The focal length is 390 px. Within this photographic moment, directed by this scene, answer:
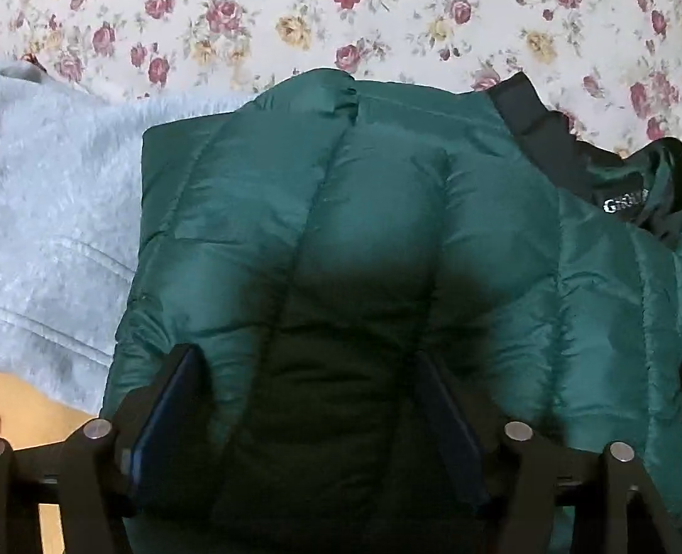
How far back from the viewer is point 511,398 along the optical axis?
11.5 cm

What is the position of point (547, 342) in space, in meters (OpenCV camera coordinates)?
(0.073, 0.023, 0.122)

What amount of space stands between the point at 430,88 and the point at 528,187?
0.259 ft

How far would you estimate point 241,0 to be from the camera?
0.22 m

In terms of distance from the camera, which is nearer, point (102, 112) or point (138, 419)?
point (138, 419)

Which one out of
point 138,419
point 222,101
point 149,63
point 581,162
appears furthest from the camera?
point 149,63

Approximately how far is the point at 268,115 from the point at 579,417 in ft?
0.58

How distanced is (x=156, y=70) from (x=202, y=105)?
79mm

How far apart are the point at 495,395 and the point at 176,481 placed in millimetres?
101

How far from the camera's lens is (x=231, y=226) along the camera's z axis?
129 mm

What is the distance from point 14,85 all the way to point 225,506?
0.31 m

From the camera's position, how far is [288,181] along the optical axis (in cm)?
14.1

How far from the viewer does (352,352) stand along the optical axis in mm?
116

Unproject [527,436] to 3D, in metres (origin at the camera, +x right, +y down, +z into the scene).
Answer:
(0.042, 0.035, 0.074)

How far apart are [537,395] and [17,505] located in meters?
0.15

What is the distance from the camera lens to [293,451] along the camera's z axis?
102 mm

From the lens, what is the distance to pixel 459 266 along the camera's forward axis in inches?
5.21

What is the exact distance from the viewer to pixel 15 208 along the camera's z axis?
7.51 inches

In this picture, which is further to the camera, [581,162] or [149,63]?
[149,63]

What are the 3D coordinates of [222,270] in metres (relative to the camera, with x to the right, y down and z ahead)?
(-0.038, -0.002, 0.123)

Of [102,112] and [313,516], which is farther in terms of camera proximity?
[102,112]

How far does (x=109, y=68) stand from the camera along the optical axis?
236mm

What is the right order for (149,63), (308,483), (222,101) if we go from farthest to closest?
(149,63) > (222,101) > (308,483)
